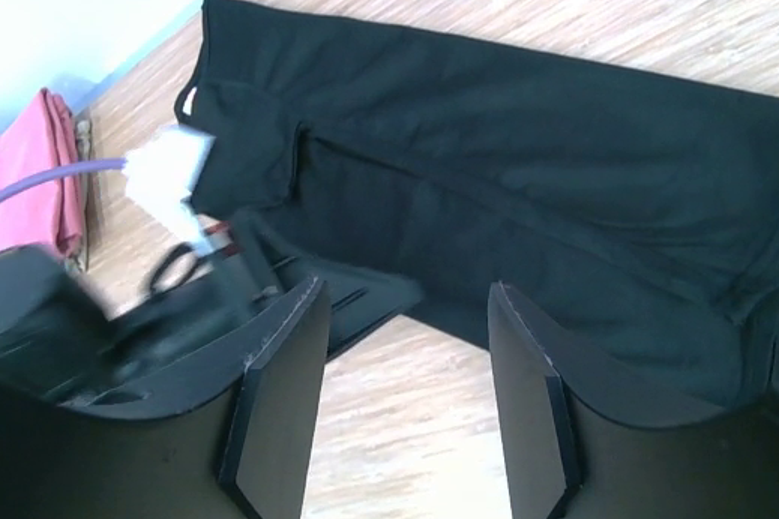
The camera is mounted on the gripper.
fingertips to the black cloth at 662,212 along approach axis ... 0.152 metres
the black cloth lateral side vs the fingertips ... right
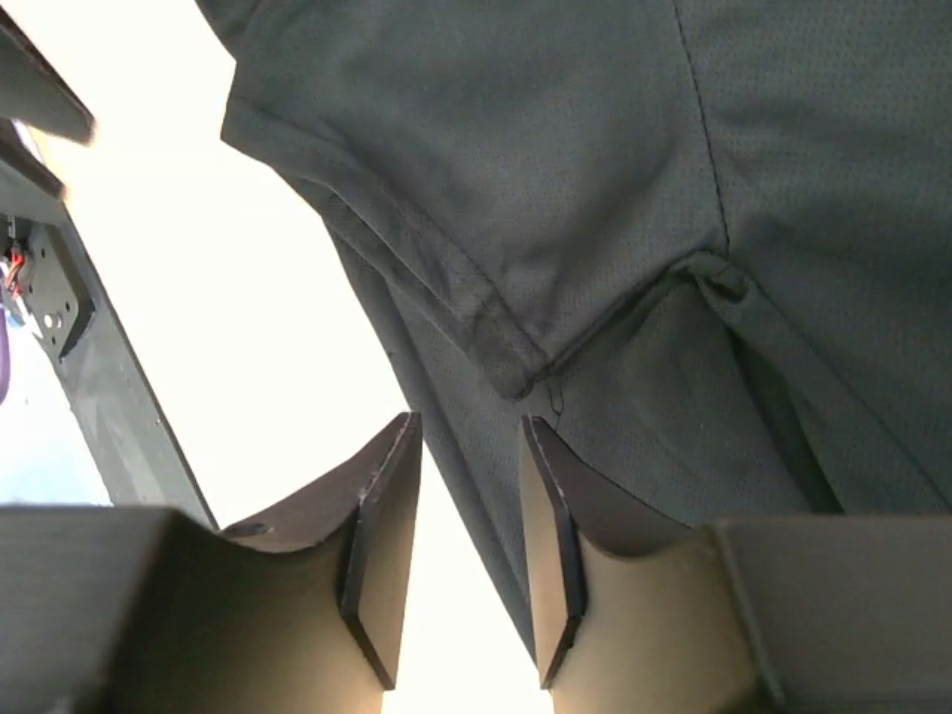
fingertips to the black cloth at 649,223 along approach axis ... 0.040 metres
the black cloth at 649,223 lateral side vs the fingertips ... right
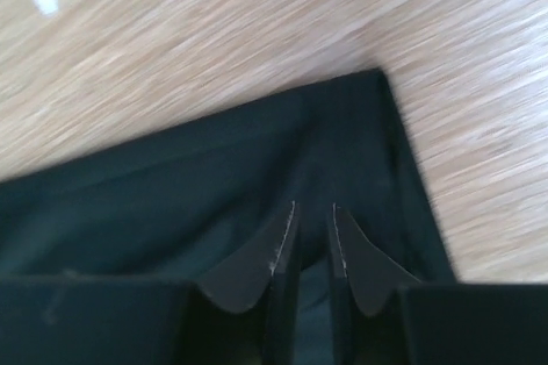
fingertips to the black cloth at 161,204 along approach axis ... 0.048 metres
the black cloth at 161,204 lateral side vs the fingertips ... left
